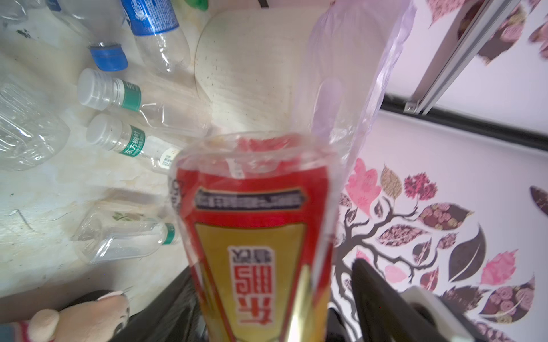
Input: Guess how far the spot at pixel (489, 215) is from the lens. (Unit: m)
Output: About 0.52 m.
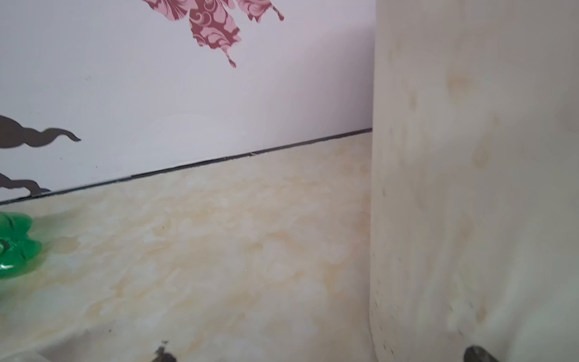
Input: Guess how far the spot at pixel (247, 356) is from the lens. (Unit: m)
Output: About 0.22 m.
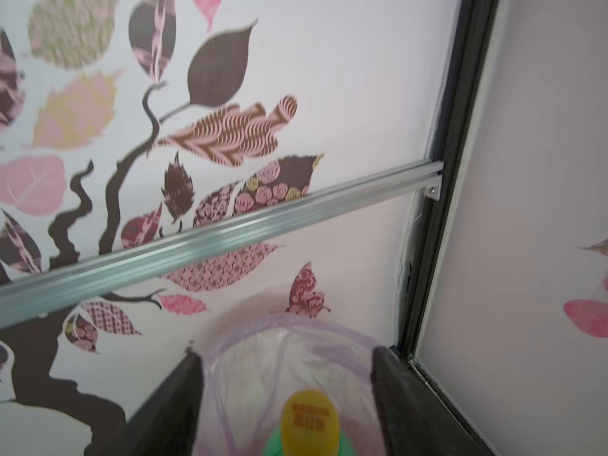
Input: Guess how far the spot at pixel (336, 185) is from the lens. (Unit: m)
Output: About 0.39 m.
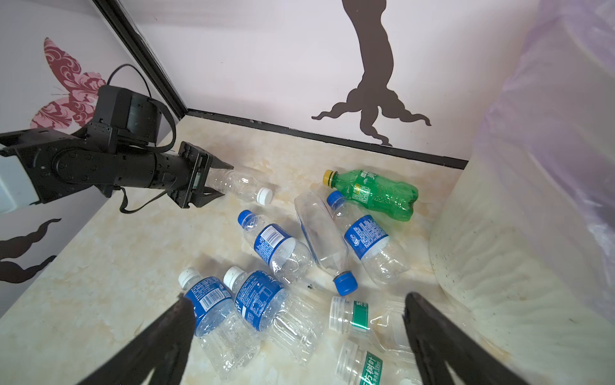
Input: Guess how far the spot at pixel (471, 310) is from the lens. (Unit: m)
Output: About 0.27 m.
